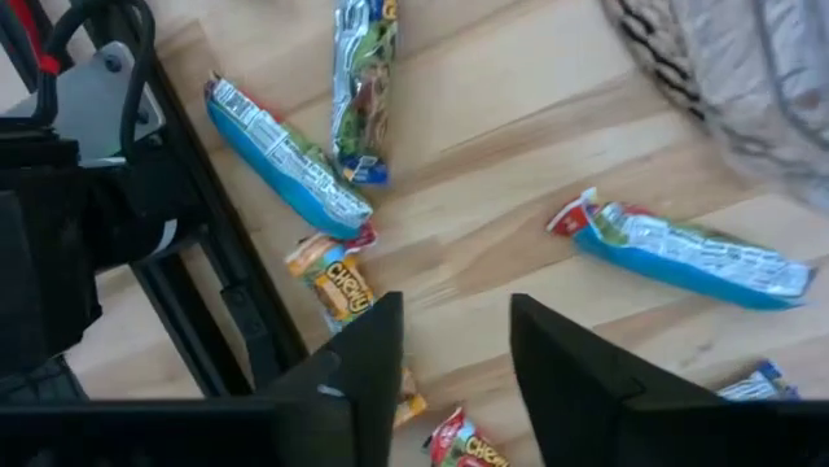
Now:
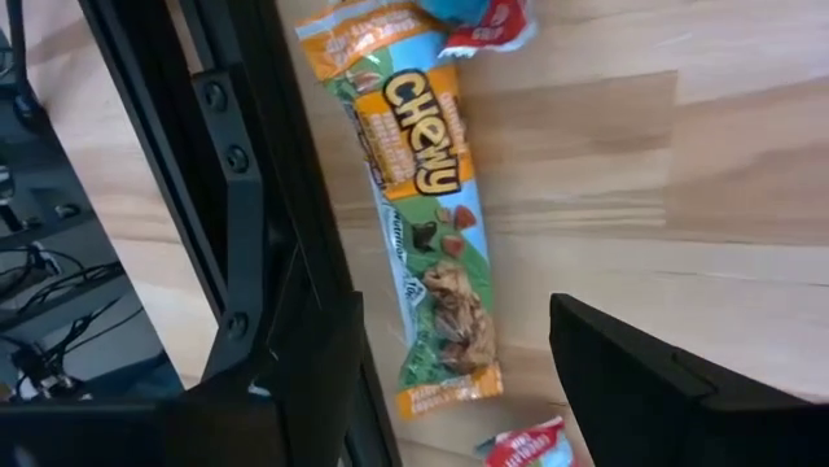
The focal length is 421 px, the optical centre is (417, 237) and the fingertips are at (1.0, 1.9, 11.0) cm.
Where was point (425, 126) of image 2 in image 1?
[347, 283]
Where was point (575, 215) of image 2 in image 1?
[423, 301]
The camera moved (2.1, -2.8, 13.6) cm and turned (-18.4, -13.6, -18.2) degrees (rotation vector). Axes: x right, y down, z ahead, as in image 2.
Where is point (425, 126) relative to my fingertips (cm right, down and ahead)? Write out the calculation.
Same point in image 1: (347, 283)
Lens distortion: small
With the camera's turn undone = (347, 283) rotated by (18.4, 13.6, 18.2) degrees = (457, 140)
Parallax in x = 457 - 425 = 32 px
Pixels from centre = 457 - 417 = 40 px
Depth = (focal length * move right - pixels from centre * move ahead) / parallax = (421 * 2.1 - 40 * 13.6) / 32 = (884.1 - 544) / 32 = 340.1 / 32 = 10.6 cm
Right of the camera = (x - centre x) * depth / focal length = (425 - 417) * 10.6 / 421 = 0.2 cm
Down from the camera = (y - centre y) * depth / focal length = (126 - 237) * 10.6 / 421 = -2.8 cm
Offset = (right, down, depth) - fingertips = (0.2, -2.8, 10.6) - (1.0, 1.9, 11.0) = (-0.8, -4.7, -0.4) cm
Between the fingers? no
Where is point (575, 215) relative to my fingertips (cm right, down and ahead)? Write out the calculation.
Same point in image 1: (423, 301)
Lens distortion: small
With the camera's turn undone = (423, 301) rotated by (18.4, 13.6, 18.2) degrees = (525, 181)
Parallax in x = 525 - 575 = -50 px
Pixels from centre = 525 - 417 = 108 px
Depth = (focal length * move right - pixels from centre * move ahead) / parallax = (421 * 2.1 - 108 * 13.6) / (-50) = (884.1 - 1468.8) / (-50) = -584.7 / (-50) = 11.7 cm
Right of the camera = (x - centre x) * depth / focal length = (575 - 417) * 11.7 / 421 = 4.4 cm
Down from the camera = (y - centre y) * depth / focal length = (215 - 237) * 11.7 / 421 = -0.6 cm
Offset = (right, down, depth) - fingertips = (4.4, -0.6, 11.7) - (1.0, 1.9, 11.0) = (3.4, -2.5, 0.7) cm
Between the fingers? no
